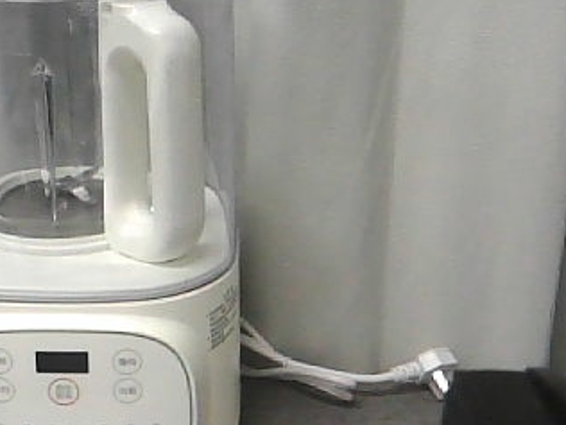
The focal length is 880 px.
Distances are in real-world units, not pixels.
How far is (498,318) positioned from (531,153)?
0.14m

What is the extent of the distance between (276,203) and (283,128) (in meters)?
0.06

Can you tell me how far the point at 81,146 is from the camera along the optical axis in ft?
1.75

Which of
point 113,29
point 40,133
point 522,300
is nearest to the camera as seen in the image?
point 113,29

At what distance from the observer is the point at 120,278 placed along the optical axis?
0.51m

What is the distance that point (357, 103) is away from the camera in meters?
0.66

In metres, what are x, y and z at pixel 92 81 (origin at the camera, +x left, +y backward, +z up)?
(0.111, -0.513, 0.076)

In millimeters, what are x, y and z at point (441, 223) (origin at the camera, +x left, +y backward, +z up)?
(-122, -698, -8)

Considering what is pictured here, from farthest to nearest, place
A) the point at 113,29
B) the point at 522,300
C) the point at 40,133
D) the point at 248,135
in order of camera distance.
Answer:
the point at 522,300
the point at 248,135
the point at 40,133
the point at 113,29

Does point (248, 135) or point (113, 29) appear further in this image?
point (248, 135)

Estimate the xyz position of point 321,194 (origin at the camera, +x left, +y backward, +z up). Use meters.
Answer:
(-0.029, -0.678, 0.013)

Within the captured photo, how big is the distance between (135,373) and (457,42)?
339 millimetres

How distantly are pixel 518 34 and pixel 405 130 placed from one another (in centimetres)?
10.3

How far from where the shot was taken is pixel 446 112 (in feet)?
2.21

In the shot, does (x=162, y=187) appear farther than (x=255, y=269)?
No

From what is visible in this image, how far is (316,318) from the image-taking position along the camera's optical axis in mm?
715

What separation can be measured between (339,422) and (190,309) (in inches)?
8.45

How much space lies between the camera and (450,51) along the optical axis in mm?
661

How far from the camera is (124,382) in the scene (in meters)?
0.50

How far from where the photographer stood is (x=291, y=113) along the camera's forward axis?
0.65 metres

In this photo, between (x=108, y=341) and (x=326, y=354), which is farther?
(x=326, y=354)

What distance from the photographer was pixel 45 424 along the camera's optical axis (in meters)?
0.51

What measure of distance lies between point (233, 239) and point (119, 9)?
160mm
